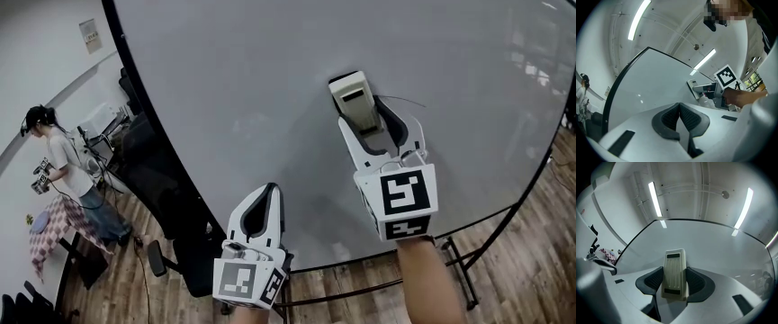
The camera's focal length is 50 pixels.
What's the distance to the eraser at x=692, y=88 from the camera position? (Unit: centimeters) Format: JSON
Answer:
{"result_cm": 23.7}
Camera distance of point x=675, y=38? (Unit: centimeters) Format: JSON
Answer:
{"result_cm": 147.1}
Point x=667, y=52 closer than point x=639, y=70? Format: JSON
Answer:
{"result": false}
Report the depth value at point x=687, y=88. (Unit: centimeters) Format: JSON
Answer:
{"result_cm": 25.7}
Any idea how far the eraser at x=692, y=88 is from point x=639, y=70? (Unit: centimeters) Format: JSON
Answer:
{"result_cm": 25.5}
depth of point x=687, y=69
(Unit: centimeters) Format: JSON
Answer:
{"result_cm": 42.9}
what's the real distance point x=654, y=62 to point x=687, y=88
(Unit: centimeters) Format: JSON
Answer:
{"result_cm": 23.4}
